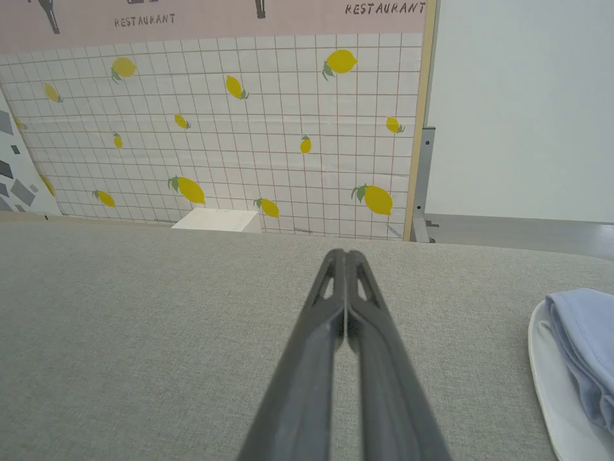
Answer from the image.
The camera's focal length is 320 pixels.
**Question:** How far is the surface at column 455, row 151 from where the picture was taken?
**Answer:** 92.5 cm

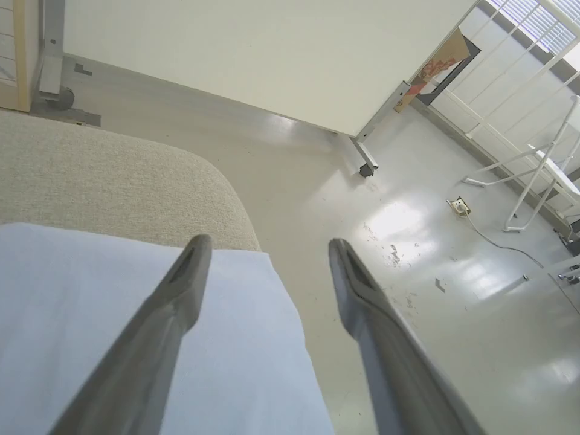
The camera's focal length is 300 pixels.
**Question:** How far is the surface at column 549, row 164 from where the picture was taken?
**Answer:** 197.8 cm

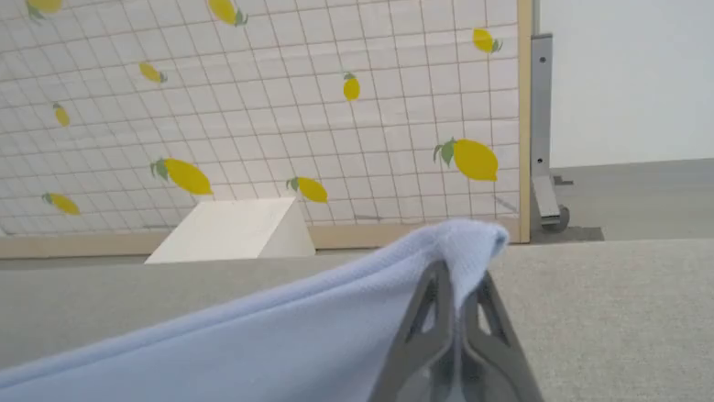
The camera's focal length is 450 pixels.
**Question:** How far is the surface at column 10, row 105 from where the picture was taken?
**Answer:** 102.3 cm

